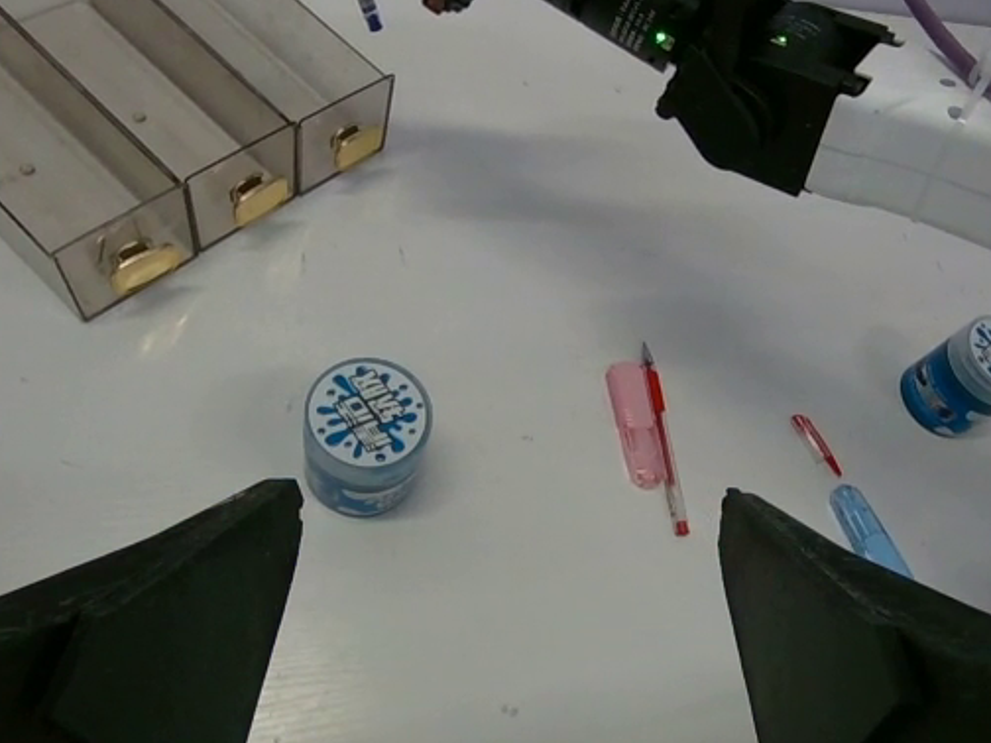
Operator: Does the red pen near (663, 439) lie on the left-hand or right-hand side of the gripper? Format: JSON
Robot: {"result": "right"}
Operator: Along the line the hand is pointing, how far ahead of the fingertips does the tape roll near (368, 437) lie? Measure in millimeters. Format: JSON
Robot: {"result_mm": 151}
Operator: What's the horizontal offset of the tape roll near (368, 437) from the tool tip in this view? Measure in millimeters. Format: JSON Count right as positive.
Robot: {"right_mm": -78}
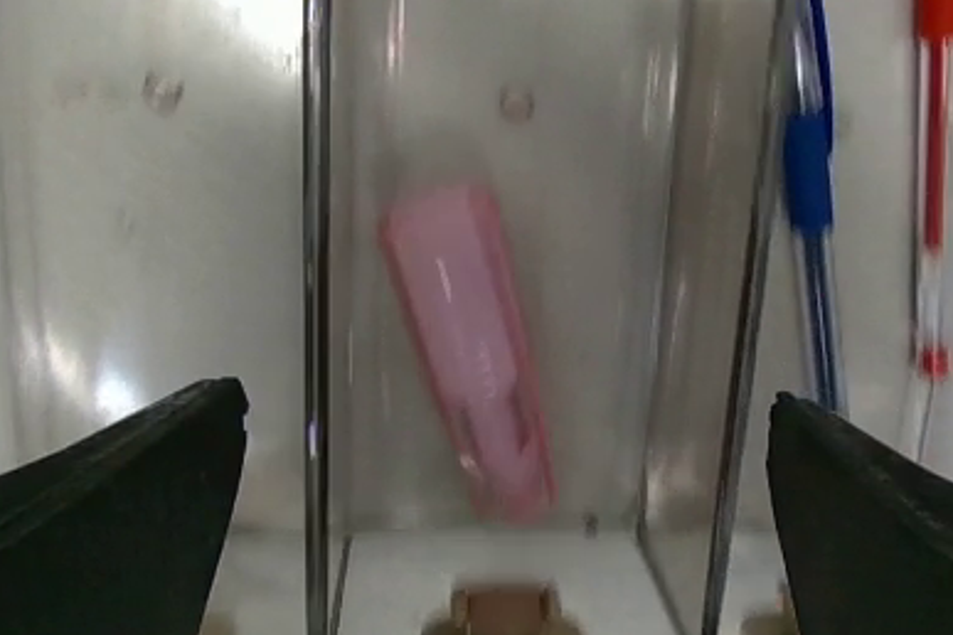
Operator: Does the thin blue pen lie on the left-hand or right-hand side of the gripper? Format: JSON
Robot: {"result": "right"}
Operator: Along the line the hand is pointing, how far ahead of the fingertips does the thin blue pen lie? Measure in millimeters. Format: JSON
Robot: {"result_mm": 87}
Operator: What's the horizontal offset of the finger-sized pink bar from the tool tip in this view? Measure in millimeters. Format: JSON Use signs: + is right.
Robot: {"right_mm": -11}
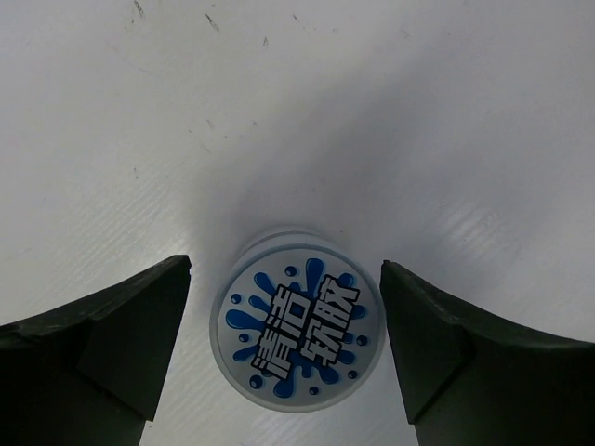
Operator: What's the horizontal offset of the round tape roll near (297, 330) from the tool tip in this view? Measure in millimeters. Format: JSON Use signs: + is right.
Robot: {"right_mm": 6}
